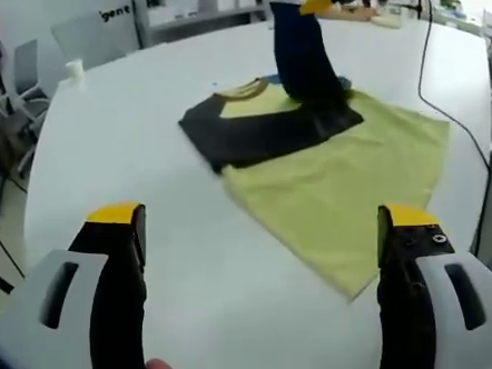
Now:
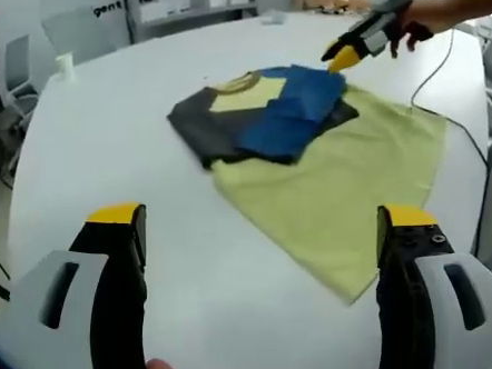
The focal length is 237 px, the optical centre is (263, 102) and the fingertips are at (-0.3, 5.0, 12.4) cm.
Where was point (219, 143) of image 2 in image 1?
[229, 149]
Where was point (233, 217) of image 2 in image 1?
[241, 219]
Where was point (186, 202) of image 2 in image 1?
[197, 205]
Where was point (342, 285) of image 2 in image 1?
[343, 285]
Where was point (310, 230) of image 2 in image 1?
[315, 232]
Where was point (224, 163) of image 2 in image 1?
[234, 168]
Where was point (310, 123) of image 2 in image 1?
[316, 129]
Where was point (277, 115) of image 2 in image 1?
[285, 120]
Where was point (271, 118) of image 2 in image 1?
[279, 124]
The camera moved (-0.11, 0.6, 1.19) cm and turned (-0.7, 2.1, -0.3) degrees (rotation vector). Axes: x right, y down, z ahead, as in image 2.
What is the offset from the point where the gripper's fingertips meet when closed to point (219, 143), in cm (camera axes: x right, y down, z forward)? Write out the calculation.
Same point in image 1: (229, 149)
Lens distortion: small
Corrected for the turn = (229, 149) rotated by (0.7, -2.1, 0.3) degrees = (220, 146)
Parallax in y = 146 − 143 = 3 px, too small to triangulate
Depth by eye ≈ 31.9 cm
Right of the camera ≈ -6.0 cm
Down from the camera ≈ 5.7 cm
From the fingertips = (right, down, depth) − fingertips = (-6.0, 5.7, 31.9) − (-0.3, 5.0, 12.4) = (-5.7, 0.7, 19.5) cm
Between the fingers? no
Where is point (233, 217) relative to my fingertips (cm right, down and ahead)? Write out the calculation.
Same point in image 1: (241, 219)
Lens distortion: too large to triangulate
Depth by eye ≈ 22.8 cm
Right of the camera ≈ -3.2 cm
Down from the camera ≈ 12.1 cm
From the fingertips = (right, down, depth) − fingertips = (-3.2, 12.1, 22.8) − (-0.3, 5.0, 12.4) = (-2.9, 7.1, 10.4) cm
Between the fingers? no
